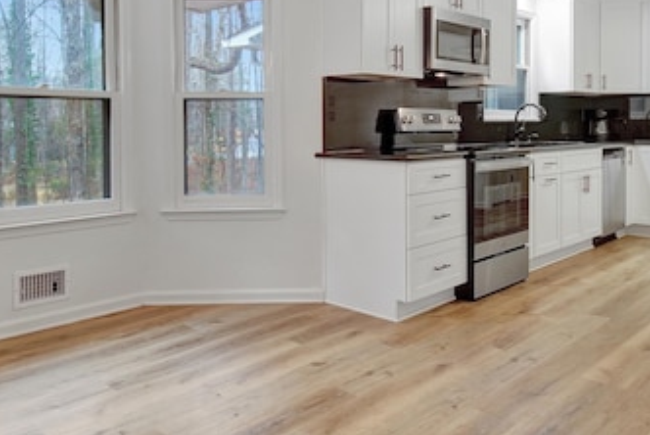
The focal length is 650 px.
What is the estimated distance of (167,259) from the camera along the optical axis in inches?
152

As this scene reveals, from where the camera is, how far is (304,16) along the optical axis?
3.78 meters

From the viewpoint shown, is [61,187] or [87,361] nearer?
[87,361]

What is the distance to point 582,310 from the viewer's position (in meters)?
3.83

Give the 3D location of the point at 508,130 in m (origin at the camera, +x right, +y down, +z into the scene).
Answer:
(1.58, -0.76, 5.65)

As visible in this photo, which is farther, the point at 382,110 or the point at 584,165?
the point at 584,165

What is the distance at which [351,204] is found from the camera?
3.79 m

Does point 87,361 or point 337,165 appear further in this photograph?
point 337,165

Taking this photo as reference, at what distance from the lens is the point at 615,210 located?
592 cm

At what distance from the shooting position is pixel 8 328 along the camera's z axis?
131 inches

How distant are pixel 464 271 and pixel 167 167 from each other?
188 centimetres

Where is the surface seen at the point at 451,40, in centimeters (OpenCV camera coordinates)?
(82, -116, 421)

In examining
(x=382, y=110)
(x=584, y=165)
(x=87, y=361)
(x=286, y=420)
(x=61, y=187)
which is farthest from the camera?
(x=584, y=165)

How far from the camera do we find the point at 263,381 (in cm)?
279

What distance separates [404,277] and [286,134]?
1.08 meters

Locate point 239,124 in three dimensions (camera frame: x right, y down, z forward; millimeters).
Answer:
(-511, -562, 3862)

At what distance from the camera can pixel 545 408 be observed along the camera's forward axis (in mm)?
2544

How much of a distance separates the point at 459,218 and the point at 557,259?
5.34 ft

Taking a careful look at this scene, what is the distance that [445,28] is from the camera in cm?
414

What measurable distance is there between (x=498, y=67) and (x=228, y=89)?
2159 millimetres

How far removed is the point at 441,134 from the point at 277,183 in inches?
57.6

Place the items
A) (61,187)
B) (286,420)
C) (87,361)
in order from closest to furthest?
(286,420) < (87,361) < (61,187)

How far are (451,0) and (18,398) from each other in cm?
341
